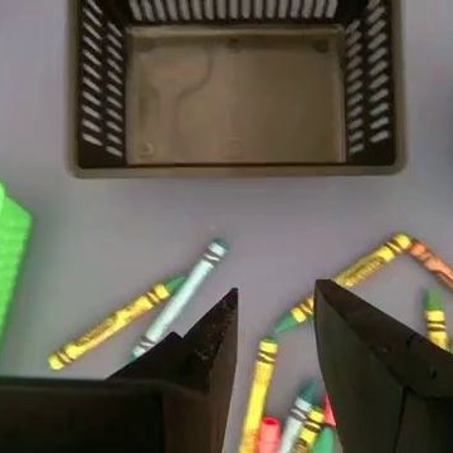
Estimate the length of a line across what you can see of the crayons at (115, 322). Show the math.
Actual size: about 9.2 cm
Endpoints: (50, 366), (184, 276)
Size in the image = sqrt((184 - 50)^2 + (366 - 276)^2) = 161 px
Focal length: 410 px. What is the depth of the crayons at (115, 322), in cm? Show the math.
Depth = focal length * actual size / size in the image = 410 * 9.2 / 161 = 23.4 cm
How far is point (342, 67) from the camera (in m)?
0.237
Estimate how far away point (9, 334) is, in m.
0.238
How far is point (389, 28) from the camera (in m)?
0.187
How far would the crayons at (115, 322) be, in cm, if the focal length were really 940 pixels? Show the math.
Depth = focal length * actual size / size in the image = 940 * 9.2 / 161 = 53.7 cm
